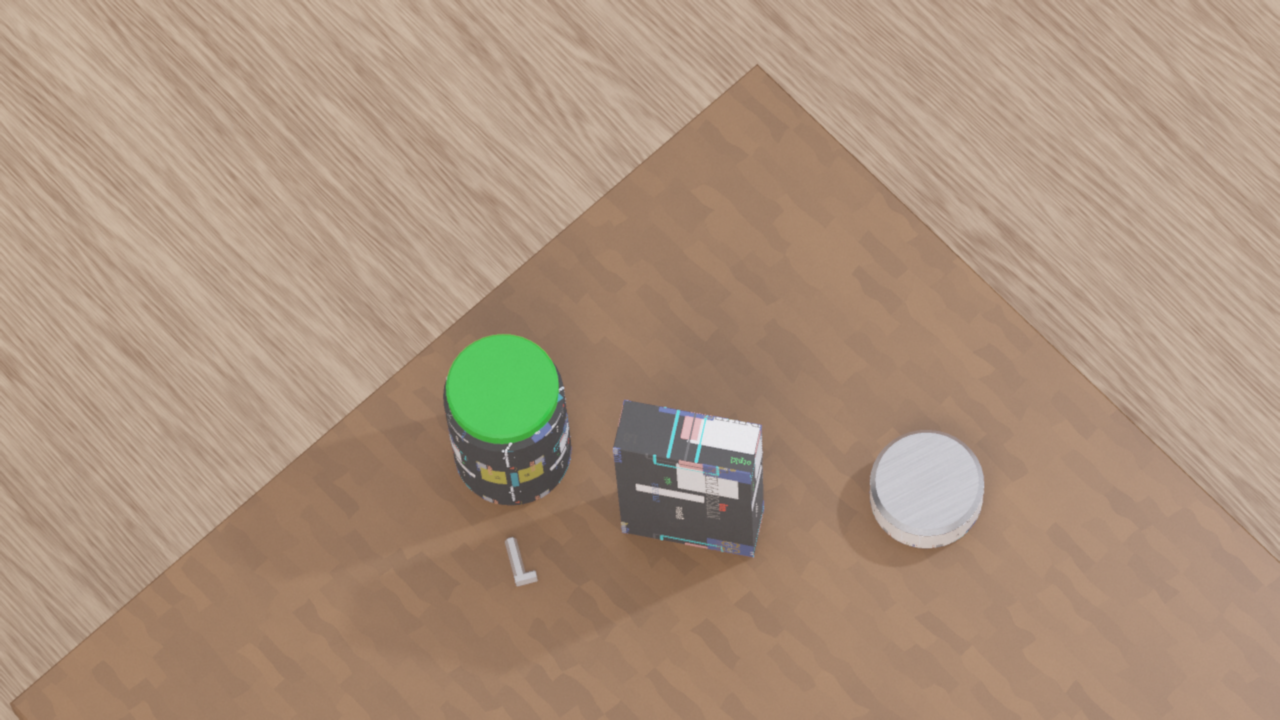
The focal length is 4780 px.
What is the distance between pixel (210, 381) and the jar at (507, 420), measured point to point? 1.1m
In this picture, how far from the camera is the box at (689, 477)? 3.5m
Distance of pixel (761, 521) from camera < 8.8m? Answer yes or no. Yes
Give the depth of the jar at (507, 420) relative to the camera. 3.5m
